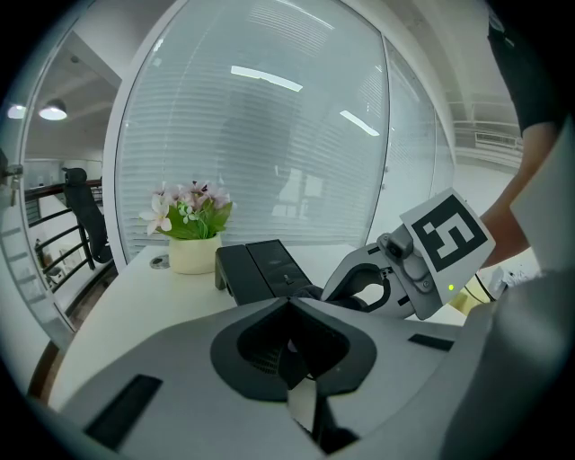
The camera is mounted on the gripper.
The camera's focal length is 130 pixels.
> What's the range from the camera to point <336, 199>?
54.0cm
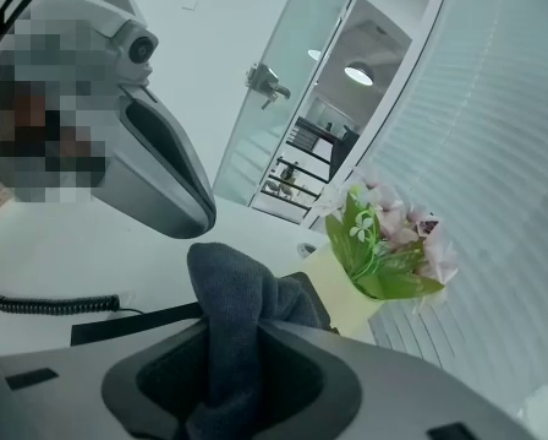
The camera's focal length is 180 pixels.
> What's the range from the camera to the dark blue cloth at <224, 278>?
10.2cm
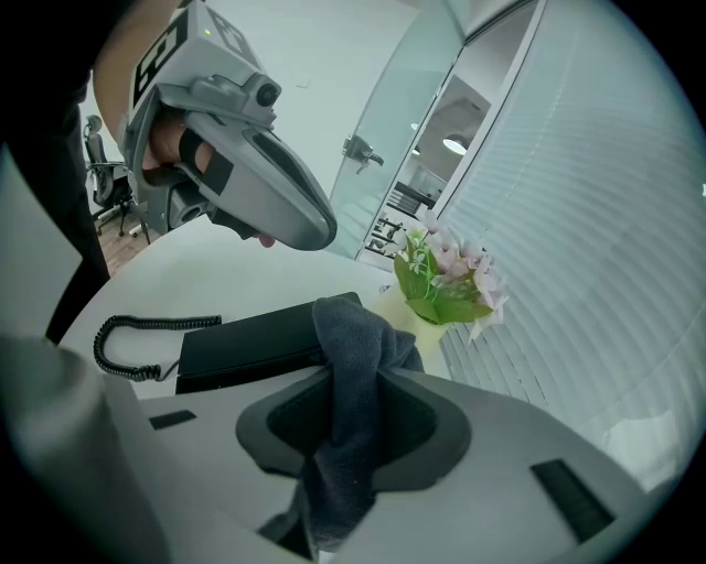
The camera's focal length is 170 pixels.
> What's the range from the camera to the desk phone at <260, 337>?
13.2cm
